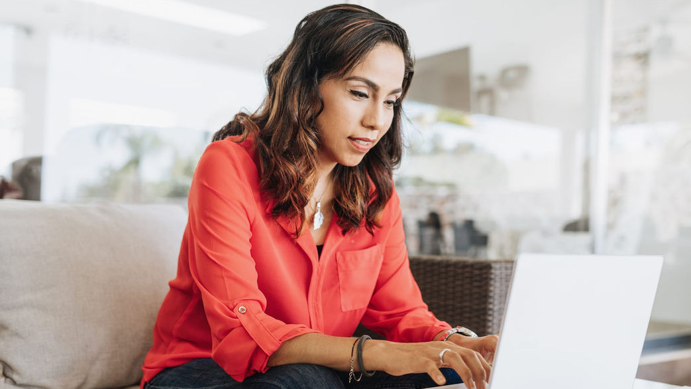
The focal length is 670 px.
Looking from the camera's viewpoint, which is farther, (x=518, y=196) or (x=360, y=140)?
(x=518, y=196)

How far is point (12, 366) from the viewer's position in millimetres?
1384

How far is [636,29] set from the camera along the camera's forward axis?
379 cm

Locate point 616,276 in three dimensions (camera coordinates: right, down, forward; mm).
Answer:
(360, 109, 886)

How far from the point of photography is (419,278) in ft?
6.90

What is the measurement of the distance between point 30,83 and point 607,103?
9.21 feet

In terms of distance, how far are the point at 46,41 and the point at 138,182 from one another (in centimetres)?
54

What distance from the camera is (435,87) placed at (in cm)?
308

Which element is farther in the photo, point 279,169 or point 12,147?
point 12,147

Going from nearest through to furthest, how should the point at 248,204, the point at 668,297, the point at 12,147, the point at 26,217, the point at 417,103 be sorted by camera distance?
the point at 248,204 → the point at 26,217 → the point at 12,147 → the point at 417,103 → the point at 668,297

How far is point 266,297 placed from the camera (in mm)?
1322

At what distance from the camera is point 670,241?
3.92 metres

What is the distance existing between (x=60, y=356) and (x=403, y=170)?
6.03 feet

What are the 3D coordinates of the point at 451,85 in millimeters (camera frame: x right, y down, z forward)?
(495, -506, 3132)

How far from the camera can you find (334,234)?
143 centimetres

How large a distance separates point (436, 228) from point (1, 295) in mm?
2070

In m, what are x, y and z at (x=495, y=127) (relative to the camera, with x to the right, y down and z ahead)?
(0.74, -0.33, 3.29)

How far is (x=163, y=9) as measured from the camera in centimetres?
239

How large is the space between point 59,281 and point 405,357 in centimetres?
86

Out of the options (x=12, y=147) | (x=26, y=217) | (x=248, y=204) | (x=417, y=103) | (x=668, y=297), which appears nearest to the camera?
(x=248, y=204)

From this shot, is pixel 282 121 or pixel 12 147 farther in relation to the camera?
pixel 12 147

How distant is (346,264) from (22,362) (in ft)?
2.28

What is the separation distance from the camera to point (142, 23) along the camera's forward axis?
235 centimetres
